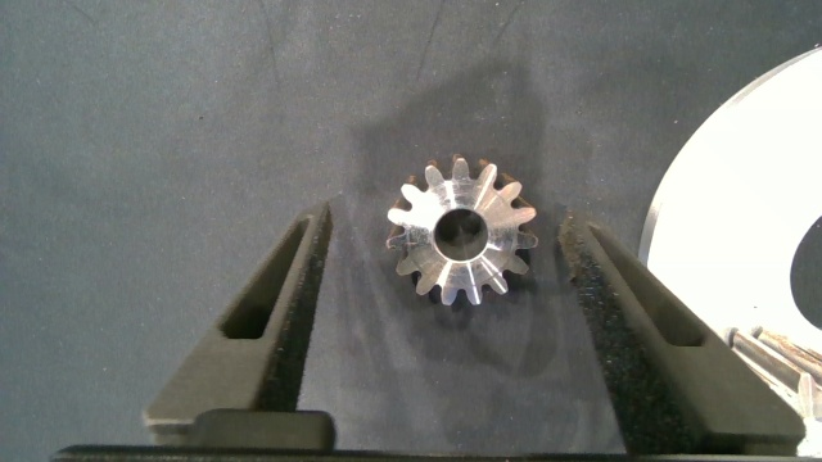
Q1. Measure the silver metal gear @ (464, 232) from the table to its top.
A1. 1.1 inches.

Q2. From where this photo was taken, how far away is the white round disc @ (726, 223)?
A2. 5.2 inches.

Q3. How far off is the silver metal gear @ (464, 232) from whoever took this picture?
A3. 5.1 inches.

